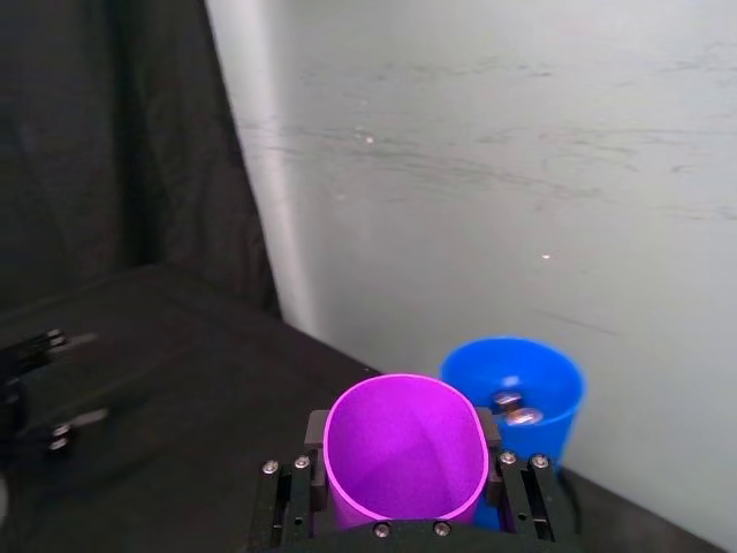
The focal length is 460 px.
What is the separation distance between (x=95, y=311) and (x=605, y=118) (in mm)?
734

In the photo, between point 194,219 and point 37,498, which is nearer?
point 37,498

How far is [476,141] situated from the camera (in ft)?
2.090

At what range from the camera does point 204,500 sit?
1.204 ft

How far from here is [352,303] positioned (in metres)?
0.980

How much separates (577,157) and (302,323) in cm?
77.6

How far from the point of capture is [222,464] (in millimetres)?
398

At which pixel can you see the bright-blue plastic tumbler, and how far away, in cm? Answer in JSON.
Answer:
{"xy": [527, 363], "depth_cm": 23.4}

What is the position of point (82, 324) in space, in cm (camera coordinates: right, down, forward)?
(-40.3, 6.7, 63.6)

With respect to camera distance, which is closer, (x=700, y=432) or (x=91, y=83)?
(x=700, y=432)

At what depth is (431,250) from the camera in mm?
771

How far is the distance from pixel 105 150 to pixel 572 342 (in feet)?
2.573

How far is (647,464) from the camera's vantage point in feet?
2.136

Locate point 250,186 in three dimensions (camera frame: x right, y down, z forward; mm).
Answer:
(-237, -185, 917)

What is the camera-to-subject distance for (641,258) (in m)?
0.548

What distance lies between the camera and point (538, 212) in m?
0.615

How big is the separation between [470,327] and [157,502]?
547mm

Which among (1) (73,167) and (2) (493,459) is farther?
(1) (73,167)
